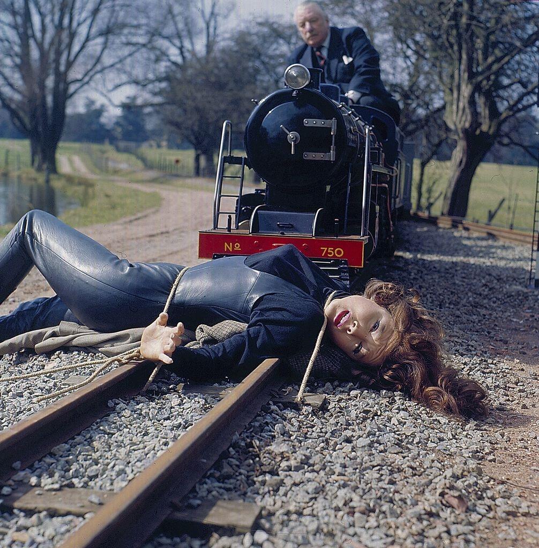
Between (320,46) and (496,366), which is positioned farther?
(320,46)

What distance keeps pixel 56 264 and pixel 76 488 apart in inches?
73.5

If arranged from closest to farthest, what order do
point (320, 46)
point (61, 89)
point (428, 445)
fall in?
point (428, 445) < point (320, 46) < point (61, 89)

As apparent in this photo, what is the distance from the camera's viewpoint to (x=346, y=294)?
3.95 meters

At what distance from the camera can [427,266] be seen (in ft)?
36.1

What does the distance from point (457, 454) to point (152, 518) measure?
166 cm

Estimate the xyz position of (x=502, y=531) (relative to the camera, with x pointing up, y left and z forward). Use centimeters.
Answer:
(-103, -94, 263)

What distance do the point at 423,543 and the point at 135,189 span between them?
3323cm

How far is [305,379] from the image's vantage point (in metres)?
3.68

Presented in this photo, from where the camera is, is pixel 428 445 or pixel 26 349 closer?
pixel 428 445

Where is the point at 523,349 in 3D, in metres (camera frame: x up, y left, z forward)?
(-0.69, -2.34, 6.02)

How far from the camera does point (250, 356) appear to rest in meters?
3.72

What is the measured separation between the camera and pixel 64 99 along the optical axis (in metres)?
40.1

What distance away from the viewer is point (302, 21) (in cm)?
859

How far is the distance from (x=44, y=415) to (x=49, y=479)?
39cm

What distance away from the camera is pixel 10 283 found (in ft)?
14.0

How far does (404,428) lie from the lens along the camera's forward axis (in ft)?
11.3

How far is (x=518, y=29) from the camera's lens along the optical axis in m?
19.3

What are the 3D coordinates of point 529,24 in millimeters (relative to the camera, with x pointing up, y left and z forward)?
(7298, -7580, 19109)

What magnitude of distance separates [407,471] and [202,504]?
3.31ft

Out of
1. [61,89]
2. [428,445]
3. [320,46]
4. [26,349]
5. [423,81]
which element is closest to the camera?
[428,445]

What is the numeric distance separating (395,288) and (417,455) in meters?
1.19
